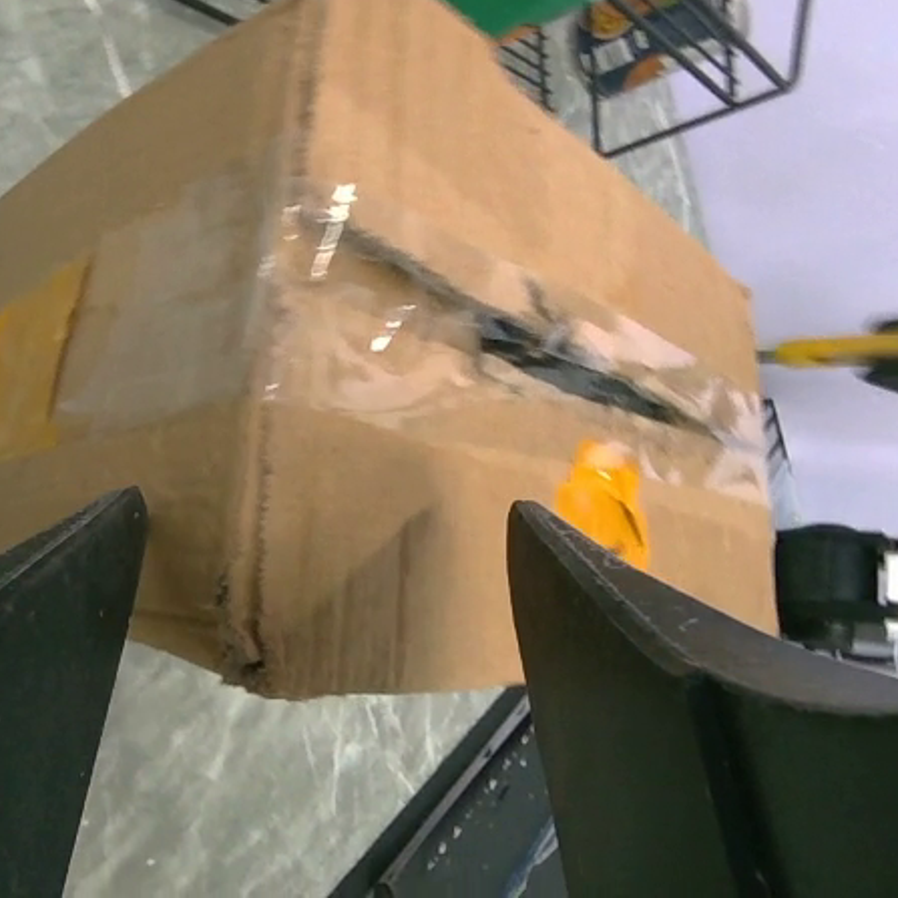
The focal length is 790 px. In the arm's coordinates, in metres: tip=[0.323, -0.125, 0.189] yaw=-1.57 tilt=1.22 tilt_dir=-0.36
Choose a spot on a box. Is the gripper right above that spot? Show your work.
Box: at (378, 296)
Spot straight below the gripper: (323, 514)
Offset right in the image ≈ 0.012 m
Offset up in the image ≈ 0.045 m
Image right, in the arm's axes = (cos(yaw), sin(yaw)) = (cos(-1.57), sin(-1.57)) = (0.001, -1.000)
Image up, in the arm's axes = (-sin(yaw), cos(yaw)) = (1.000, 0.001)
Move = offset right × image right + offset up × image up = 0.012 × (0.001, -1.000) + 0.045 × (1.000, 0.001) = (0.045, -0.012) m
Goal = tip + move = (0.323, -0.125) + (0.045, -0.012) = (0.368, -0.137) m
Distance to move = √(0.045² + (-0.012)²) = 0.047 m
Lined up (within 0.02 m)? 0.047 ≥ 0.02, so no
